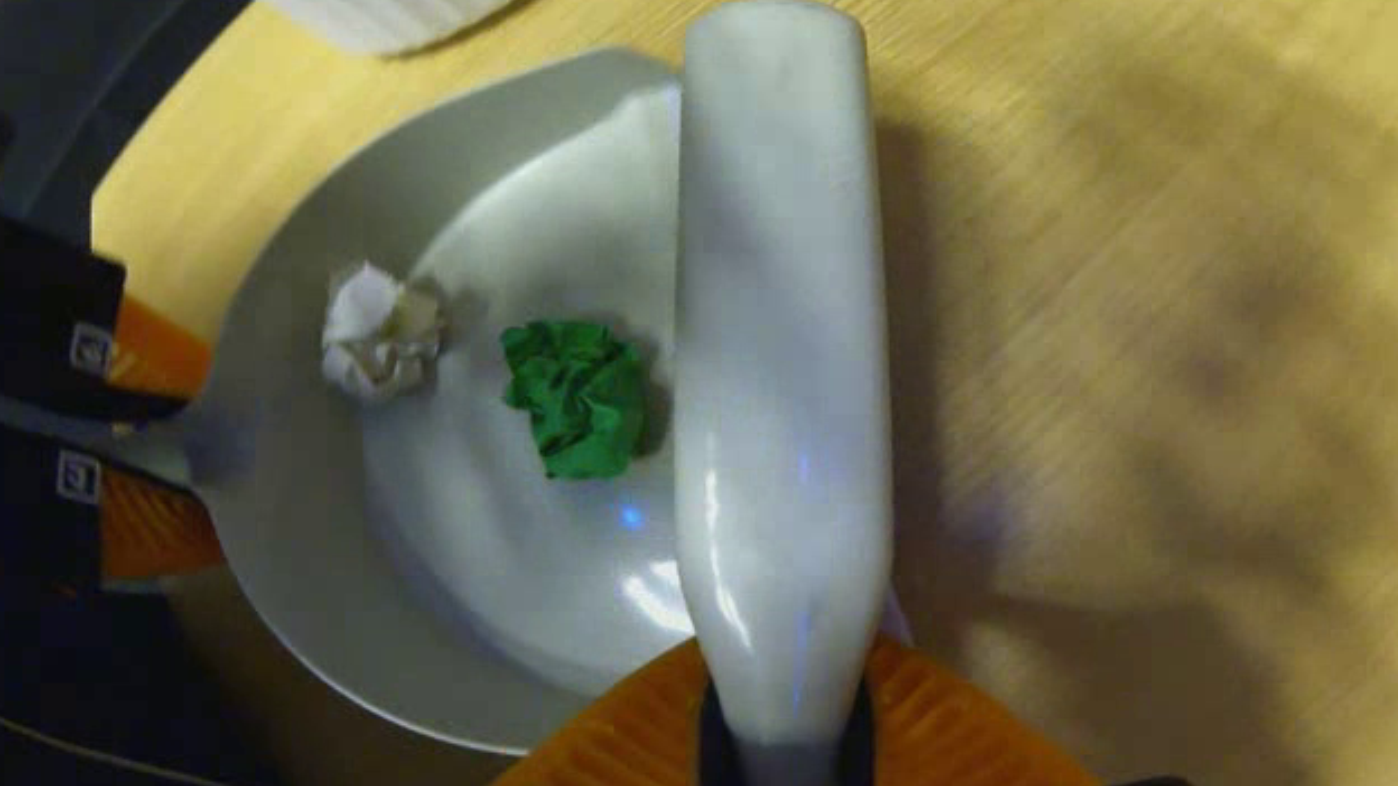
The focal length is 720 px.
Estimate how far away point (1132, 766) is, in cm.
13.2
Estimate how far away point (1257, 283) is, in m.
0.158
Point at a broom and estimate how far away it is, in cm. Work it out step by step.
Position in the image: (780, 375)
Endpoints: (677, 550), (892, 542)
Apparent span = √((892 - 677)² + (550 - 542)²) = 215 px
Physical span ≈ 3.7 cm
Distance = focal length × physical span / apparent span = 720 × 3.7 / 215 = 12.4 cm
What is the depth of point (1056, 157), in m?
0.186
